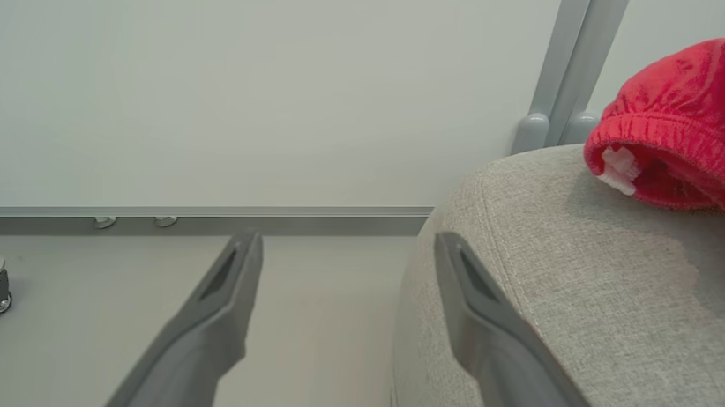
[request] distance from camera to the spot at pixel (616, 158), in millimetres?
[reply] Roughly 230 mm
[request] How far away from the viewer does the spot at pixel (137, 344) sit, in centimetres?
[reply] Roughly 55.0 cm
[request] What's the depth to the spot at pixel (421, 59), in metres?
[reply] Roughly 0.528 m
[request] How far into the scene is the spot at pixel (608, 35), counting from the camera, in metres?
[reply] Roughly 0.522 m
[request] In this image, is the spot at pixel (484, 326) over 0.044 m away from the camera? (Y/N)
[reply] Y
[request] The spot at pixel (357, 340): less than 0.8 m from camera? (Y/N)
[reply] Y
